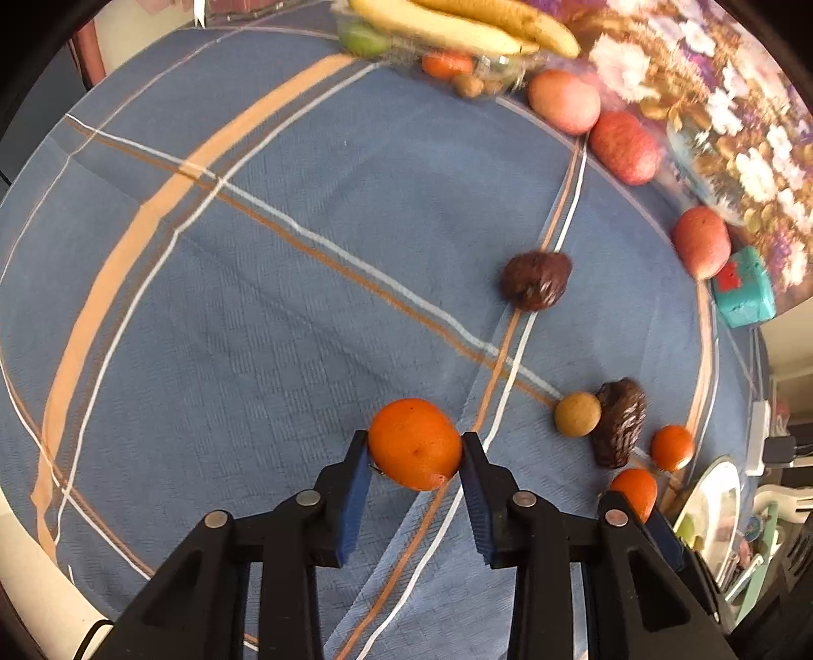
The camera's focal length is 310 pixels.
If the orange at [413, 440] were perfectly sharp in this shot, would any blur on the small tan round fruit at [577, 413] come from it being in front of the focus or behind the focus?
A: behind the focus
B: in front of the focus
A: behind the focus
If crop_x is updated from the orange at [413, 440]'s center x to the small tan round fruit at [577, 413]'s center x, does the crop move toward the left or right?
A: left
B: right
B: right
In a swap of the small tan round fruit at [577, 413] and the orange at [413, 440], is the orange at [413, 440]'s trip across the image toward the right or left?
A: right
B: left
A: right
